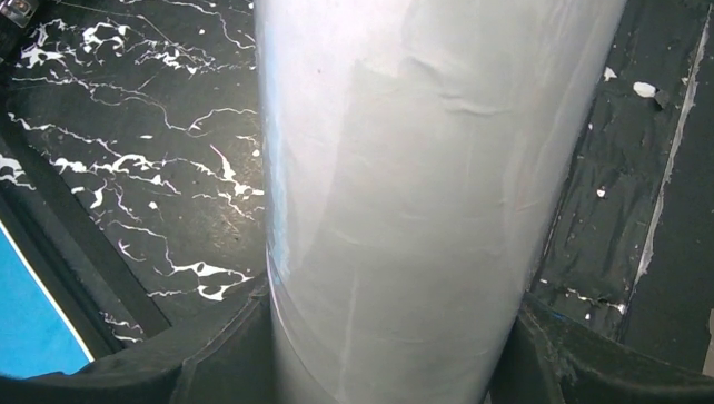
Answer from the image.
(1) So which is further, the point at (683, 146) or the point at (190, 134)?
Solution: The point at (190, 134)
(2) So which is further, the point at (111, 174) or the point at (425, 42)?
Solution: The point at (111, 174)
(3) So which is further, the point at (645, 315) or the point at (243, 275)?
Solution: The point at (243, 275)
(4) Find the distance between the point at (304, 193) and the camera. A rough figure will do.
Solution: ~8 cm
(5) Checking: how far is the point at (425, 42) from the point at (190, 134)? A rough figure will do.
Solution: ~37 cm
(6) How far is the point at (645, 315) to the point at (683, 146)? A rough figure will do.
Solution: ~13 cm
